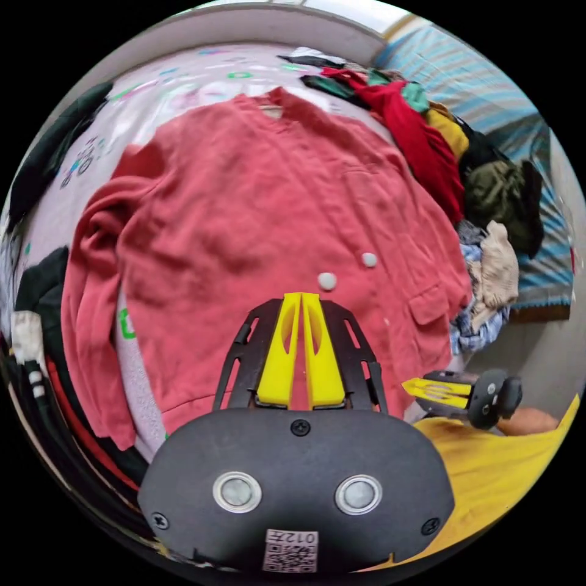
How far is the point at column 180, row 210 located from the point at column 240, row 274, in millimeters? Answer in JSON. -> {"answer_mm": 129}
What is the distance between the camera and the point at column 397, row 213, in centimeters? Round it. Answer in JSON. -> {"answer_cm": 30}
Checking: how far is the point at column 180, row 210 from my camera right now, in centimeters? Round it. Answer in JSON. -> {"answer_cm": 19}
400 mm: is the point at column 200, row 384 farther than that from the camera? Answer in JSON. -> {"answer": false}
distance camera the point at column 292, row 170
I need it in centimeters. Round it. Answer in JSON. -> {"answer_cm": 25}
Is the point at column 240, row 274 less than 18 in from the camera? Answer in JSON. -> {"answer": true}
